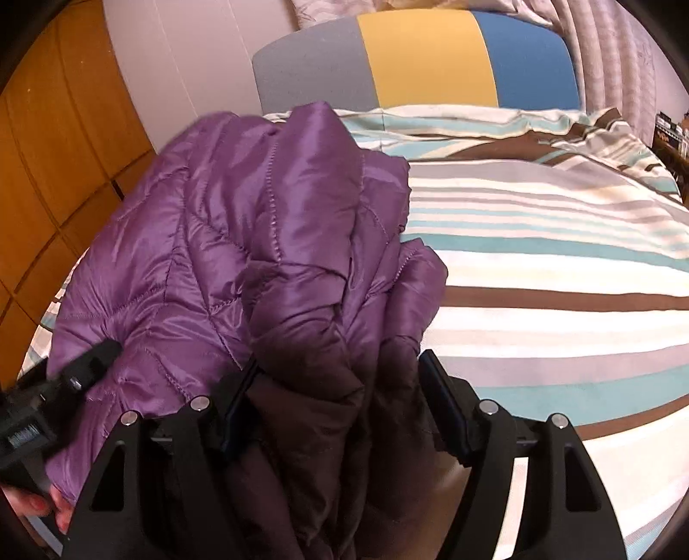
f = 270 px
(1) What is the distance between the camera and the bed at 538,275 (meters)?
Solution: 0.146
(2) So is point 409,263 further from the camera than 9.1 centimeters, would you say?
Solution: yes
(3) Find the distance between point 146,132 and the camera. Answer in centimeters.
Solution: 105.1
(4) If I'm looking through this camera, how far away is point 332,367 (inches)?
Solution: 3.7
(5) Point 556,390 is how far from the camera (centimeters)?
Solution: 9.8
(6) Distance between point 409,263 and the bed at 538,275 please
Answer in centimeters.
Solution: 9.8
